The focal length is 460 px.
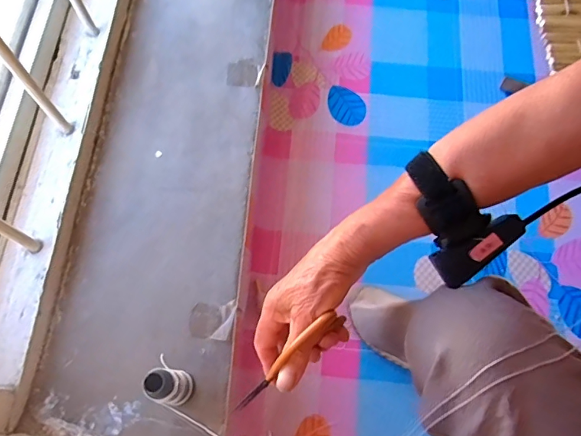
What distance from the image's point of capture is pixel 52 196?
0.589 m

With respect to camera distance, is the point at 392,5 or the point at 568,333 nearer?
the point at 568,333

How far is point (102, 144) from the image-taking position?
25.59 inches

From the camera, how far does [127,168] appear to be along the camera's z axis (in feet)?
2.111

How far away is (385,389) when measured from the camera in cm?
68.5

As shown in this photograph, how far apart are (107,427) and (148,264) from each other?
0.632 ft

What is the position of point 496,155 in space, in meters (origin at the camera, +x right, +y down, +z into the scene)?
(0.136, -0.042, 0.305)

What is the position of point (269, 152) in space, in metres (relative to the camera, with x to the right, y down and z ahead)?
(-0.037, -0.116, 0.822)

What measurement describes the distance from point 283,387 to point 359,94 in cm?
63.7

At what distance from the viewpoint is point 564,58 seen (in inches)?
22.72

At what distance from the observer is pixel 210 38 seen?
2.366ft

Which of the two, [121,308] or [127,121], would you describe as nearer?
[121,308]

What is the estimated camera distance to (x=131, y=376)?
1.810 feet

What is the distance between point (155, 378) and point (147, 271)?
6.77 inches

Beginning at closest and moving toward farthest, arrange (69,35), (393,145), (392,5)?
1. (69,35)
2. (393,145)
3. (392,5)

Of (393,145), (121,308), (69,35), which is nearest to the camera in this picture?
(121,308)

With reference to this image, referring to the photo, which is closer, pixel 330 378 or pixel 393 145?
pixel 330 378

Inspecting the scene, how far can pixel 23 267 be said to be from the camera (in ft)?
1.835

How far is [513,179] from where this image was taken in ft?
1.027

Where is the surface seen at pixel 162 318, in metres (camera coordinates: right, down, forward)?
(-0.158, 0.124, 0.569)

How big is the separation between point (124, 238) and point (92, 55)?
276 millimetres

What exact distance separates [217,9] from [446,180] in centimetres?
56.6

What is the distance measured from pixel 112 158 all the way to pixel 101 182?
3.8 centimetres
